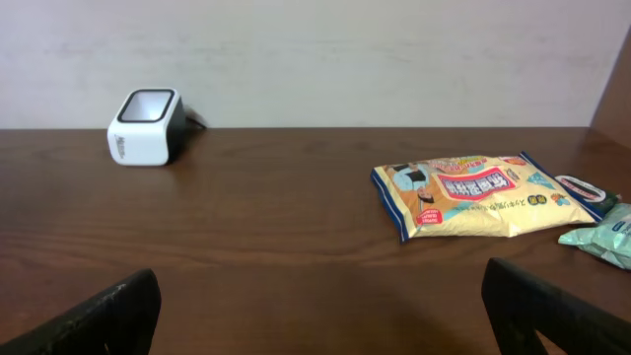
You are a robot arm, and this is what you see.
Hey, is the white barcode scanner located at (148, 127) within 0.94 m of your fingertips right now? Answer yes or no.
Yes

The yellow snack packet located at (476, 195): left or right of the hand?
right

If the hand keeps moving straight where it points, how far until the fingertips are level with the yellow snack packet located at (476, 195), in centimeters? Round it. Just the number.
25

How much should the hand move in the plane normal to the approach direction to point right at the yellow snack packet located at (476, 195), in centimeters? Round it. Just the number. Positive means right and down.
[19, 10]

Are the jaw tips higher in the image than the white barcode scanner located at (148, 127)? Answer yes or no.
No

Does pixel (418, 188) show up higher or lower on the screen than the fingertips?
Higher

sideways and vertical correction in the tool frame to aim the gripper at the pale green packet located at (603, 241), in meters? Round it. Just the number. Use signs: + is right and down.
[0.29, 0.12]

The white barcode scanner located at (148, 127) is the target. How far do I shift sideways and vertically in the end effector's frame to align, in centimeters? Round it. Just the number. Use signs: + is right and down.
[-24, 6]

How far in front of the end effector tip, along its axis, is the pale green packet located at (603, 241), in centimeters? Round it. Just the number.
19

